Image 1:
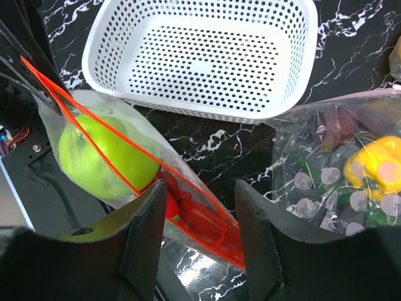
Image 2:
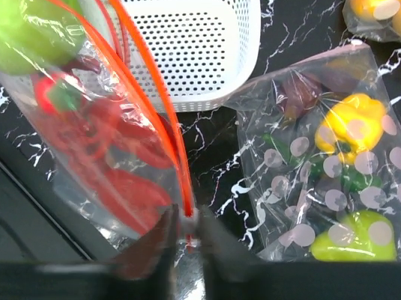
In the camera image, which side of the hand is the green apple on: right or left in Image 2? right
